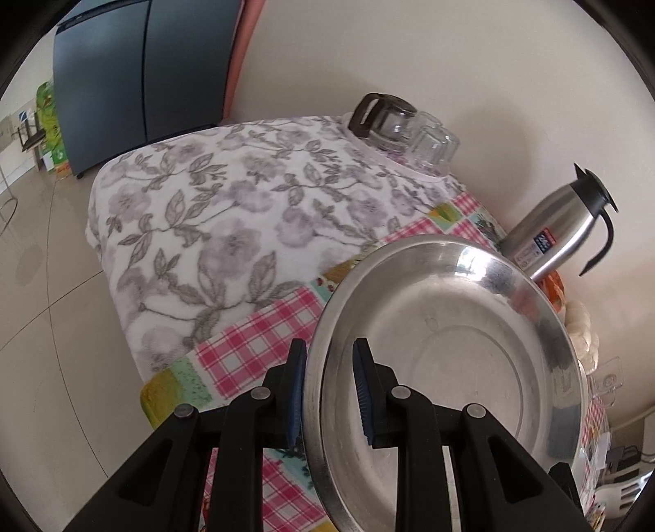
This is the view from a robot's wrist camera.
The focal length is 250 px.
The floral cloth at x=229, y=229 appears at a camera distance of 25.1 centimetres.
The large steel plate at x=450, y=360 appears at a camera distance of 14.4 centimetres.
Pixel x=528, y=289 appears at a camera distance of 16.2 centimetres.
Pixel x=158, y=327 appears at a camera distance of 17.7 centimetres.
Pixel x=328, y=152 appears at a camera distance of 39.3 centimetres.
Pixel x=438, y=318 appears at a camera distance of 15.7 centimetres.
